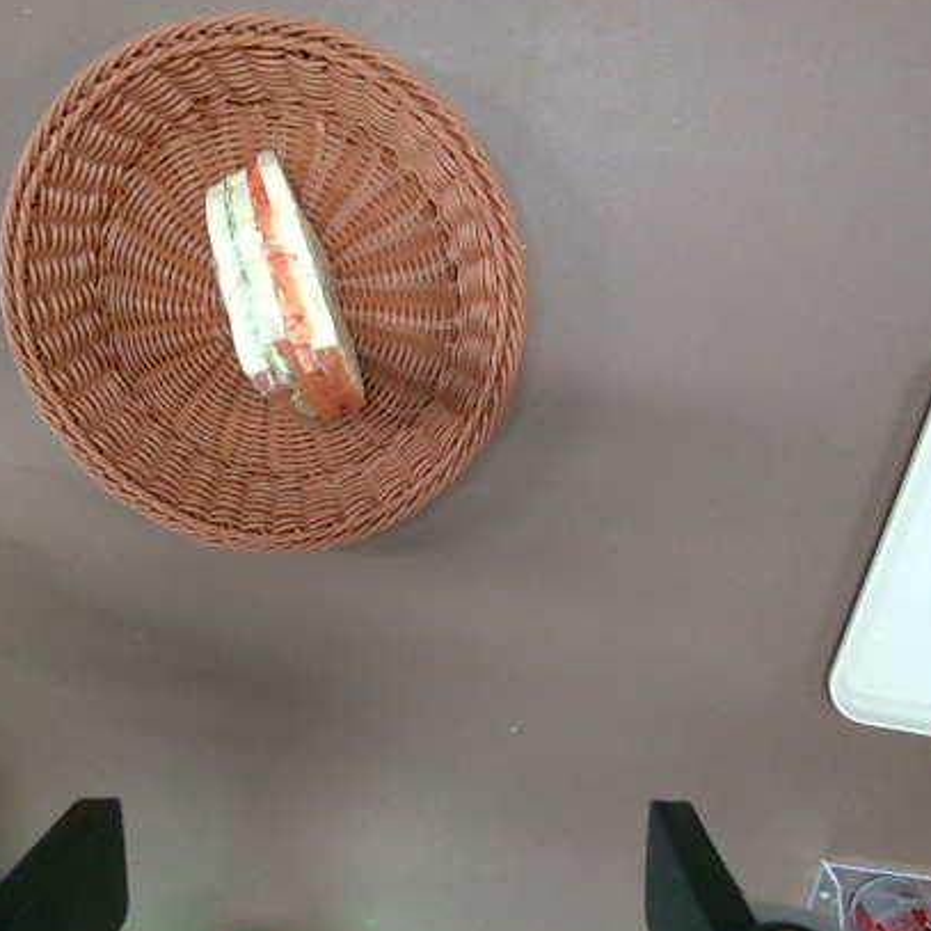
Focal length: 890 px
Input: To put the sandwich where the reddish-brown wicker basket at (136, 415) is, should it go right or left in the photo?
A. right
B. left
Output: B.
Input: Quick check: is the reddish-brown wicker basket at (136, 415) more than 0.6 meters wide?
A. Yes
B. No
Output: B.
